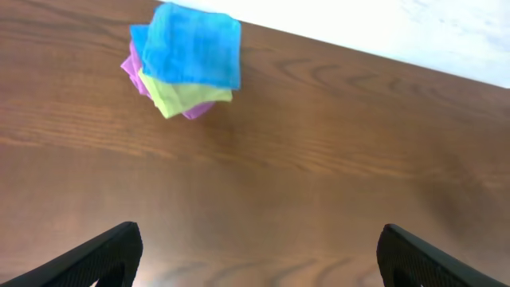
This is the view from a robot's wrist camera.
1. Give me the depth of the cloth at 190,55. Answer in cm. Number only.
42.2
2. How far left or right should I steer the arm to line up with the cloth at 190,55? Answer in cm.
left by 11.0
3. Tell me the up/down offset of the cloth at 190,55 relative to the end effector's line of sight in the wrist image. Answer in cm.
up by 1.6
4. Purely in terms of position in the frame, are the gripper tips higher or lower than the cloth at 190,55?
lower
